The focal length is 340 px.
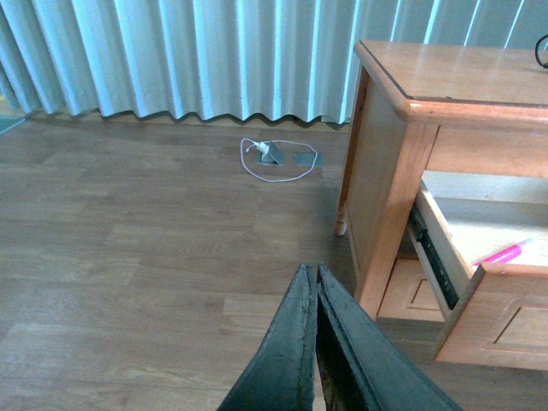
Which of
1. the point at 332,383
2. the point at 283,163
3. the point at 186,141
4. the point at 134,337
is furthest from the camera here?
the point at 186,141

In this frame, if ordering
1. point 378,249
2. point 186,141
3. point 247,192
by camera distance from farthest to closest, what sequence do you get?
point 186,141 → point 247,192 → point 378,249

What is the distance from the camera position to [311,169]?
1.355m

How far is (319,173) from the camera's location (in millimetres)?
1329

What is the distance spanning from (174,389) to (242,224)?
1.691 feet

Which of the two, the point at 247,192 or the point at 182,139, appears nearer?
the point at 247,192

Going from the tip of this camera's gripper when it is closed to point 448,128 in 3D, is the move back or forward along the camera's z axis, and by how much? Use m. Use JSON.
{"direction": "forward", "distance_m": 0.300}

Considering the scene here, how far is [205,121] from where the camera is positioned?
1708 millimetres

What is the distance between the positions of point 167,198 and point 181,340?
571mm

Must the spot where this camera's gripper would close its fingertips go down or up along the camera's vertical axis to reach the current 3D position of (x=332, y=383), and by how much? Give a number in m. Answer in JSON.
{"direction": "down", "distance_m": 0.021}

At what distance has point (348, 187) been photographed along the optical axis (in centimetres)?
89.5

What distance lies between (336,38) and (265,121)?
50.9 cm

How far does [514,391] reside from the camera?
620mm

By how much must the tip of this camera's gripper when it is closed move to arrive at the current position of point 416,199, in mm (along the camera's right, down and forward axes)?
(192, -34, 381)

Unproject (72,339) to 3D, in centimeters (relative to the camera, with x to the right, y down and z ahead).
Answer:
(-41.8, 26.8, 70.1)

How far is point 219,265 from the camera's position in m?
0.893

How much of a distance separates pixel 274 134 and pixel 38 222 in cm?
102.6

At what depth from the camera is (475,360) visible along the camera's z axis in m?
0.367

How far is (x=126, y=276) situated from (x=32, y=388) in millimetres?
293

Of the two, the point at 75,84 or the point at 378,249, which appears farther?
the point at 75,84

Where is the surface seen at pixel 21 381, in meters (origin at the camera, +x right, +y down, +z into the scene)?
(-0.466, 0.317, 0.626)

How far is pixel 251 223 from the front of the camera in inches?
41.26

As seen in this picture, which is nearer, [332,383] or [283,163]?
[332,383]

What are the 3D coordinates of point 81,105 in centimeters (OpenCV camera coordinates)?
(-95.0, -51.6, 167.4)

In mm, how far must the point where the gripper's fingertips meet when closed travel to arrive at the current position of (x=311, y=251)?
856

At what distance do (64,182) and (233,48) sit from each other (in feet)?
2.876

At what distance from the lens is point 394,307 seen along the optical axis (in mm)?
596
